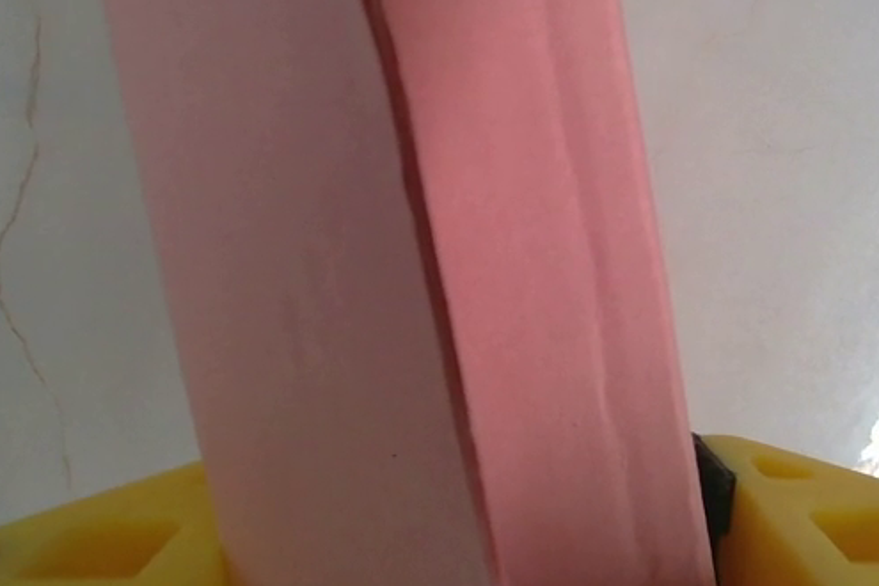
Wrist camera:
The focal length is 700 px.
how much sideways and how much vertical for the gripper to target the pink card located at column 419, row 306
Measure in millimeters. left by 7 mm; up by 42 mm
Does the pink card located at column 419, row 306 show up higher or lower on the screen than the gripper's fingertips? higher
